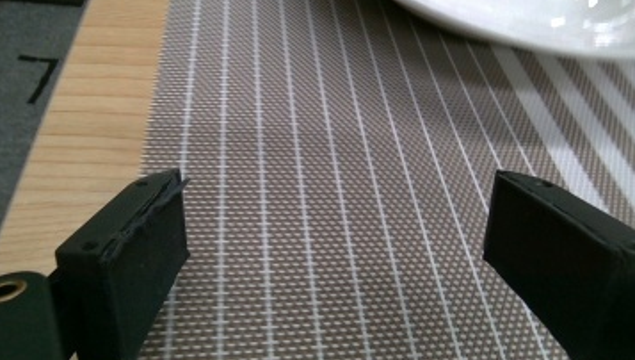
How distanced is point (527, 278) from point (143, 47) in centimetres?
15.1

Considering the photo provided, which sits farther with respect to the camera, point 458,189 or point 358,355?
point 458,189

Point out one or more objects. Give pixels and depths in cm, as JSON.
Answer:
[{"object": "striped placemat", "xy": [308, 179], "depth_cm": 13.0}]

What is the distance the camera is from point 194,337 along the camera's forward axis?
0.320 feet

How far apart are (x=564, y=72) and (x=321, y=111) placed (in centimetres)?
12.7

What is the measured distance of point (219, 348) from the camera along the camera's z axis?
0.097 meters

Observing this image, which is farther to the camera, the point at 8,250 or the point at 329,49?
the point at 329,49

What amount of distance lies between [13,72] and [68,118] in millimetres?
1103

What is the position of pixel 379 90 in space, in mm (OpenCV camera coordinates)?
(25, -37, 159)

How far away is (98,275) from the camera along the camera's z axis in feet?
0.195

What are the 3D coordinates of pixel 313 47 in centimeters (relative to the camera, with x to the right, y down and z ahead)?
(-0.2, -5.8, 16.7)

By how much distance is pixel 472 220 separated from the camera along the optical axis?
0.132 m

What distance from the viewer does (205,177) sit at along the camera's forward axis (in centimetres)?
12.3

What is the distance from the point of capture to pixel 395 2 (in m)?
0.196

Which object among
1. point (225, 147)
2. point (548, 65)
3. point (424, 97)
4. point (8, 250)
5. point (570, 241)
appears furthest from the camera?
point (548, 65)

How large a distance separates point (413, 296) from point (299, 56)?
0.105 meters

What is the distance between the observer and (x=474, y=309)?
0.377ft

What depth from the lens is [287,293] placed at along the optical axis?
0.108 metres
